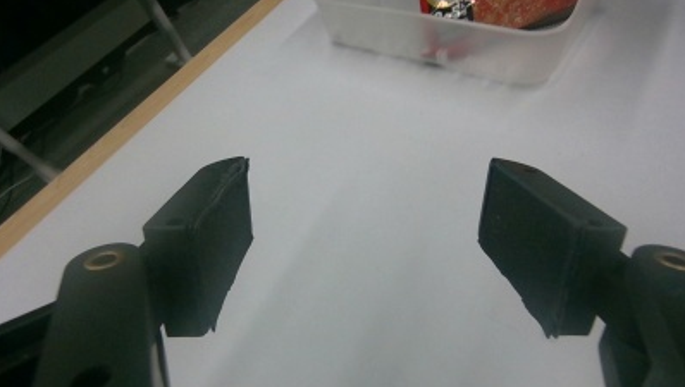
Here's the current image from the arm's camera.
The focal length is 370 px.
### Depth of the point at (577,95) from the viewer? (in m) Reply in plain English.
Its depth is about 0.270 metres.

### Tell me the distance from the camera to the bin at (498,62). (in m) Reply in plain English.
Around 0.285 metres.

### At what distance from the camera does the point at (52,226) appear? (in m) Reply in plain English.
The point at (52,226) sits about 0.318 metres away.

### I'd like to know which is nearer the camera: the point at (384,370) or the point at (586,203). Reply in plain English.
The point at (586,203), I think.

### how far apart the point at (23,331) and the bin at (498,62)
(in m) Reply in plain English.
Close to 0.308 metres.

